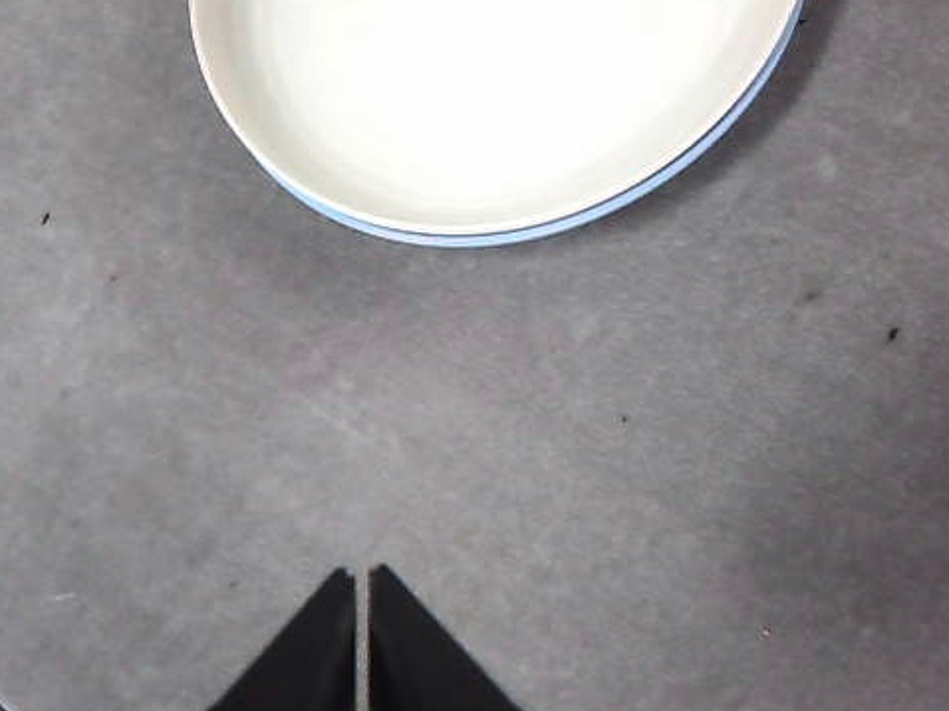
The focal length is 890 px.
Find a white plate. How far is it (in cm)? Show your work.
Location: (499, 58)
Opposite edges: (205, 78), (769, 78)
Span in the image = 769 - 205 = 564 px
Physical span ≈ 18.0 cm
Distance = focal length × physical span / span in the image = 890 × 18.0 / 564 = 28.4 cm
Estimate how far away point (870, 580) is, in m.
0.246
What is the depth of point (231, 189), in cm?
33.8
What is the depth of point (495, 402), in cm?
28.7
